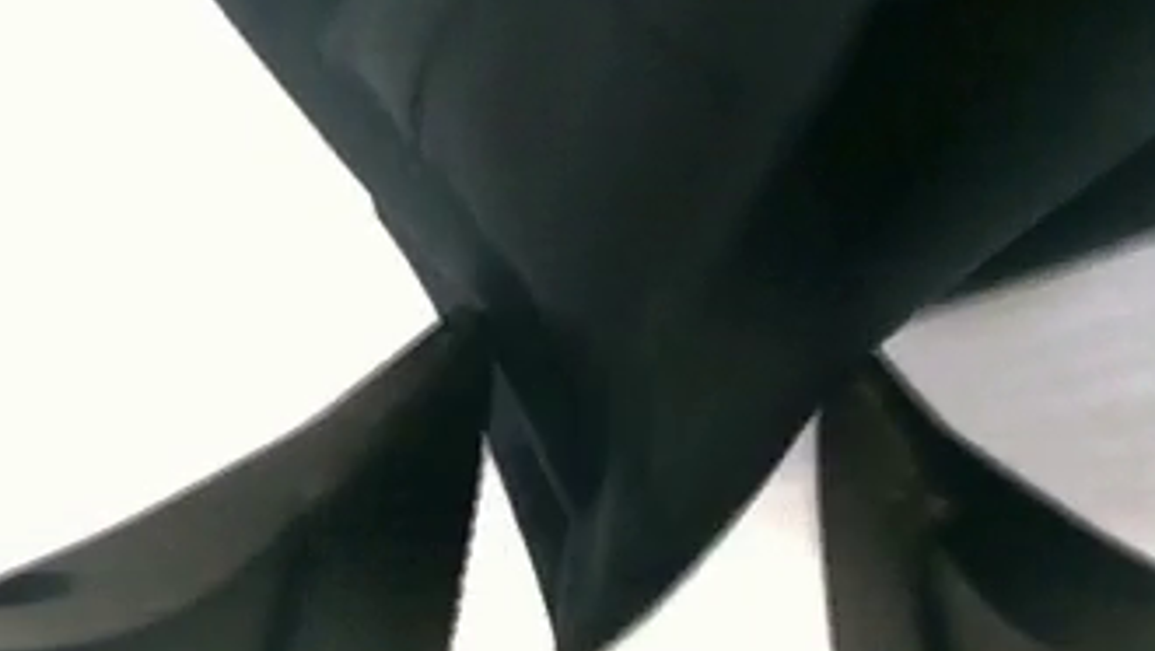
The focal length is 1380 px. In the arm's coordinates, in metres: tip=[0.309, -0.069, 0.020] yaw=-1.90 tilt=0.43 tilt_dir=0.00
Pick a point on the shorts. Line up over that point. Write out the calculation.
Shorts: at (631, 376)
Going straight down, the gripper lands at: (644, 331)
Error right in the image ≈ 0.002 m
Error up in the image ≈ 0.006 m, after correcting for the viewing angle (in raw pixels, the point is below the landing spot)
Image right, in the arm's axes = (cos(yaw), sin(yaw)) = (cos(-1.90), sin(-1.90)) = (-0.323, -0.946)
Image up, in the arm's axes = (-sin(yaw), cos(yaw)) = (0.946, -0.323)
Move = error right × image right + error up × image up = 0.002 × (-0.323, -0.946) + 0.006 × (0.946, -0.323) = (0.005, -0.004) m
Target = tip + move = (0.309, -0.069) + (0.005, -0.004) = (0.314, -0.073) m
Distance to move = √(0.005² + (-0.004)²) = 0.006 m
Already lined up (within 0.02 m)? 0.006 < 0.02, so yes
